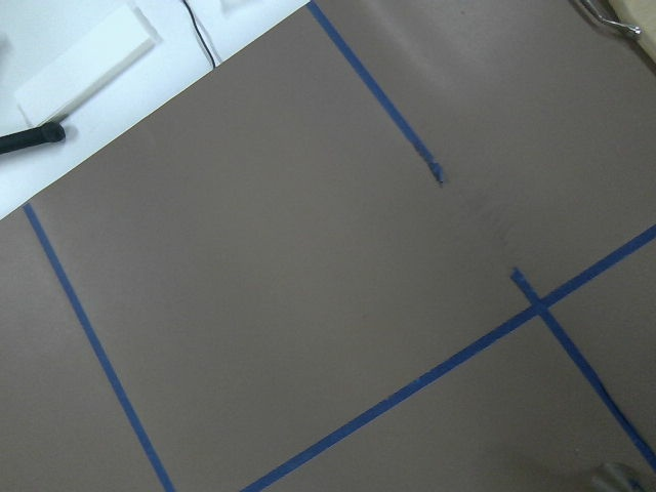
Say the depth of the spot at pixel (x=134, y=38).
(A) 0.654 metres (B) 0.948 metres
A
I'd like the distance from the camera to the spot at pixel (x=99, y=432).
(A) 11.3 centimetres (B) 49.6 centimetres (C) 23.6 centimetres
B
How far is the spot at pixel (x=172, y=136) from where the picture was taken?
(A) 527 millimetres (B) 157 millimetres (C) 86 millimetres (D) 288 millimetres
A
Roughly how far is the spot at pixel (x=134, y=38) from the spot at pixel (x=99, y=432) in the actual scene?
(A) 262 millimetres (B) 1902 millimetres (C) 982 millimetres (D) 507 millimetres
D
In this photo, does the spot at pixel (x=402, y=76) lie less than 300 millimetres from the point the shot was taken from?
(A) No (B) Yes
A
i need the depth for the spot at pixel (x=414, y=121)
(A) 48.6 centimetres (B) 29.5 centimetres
A
